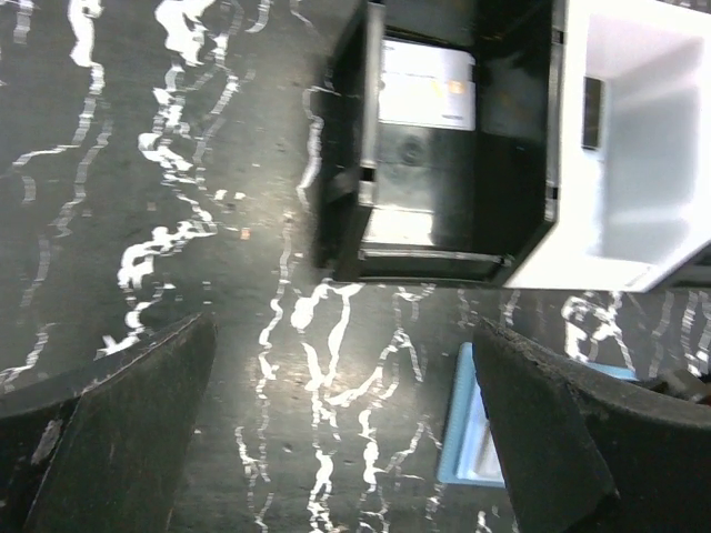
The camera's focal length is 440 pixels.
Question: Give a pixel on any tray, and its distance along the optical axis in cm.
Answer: column 339, row 189, 25.1cm

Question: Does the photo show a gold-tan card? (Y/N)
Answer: N

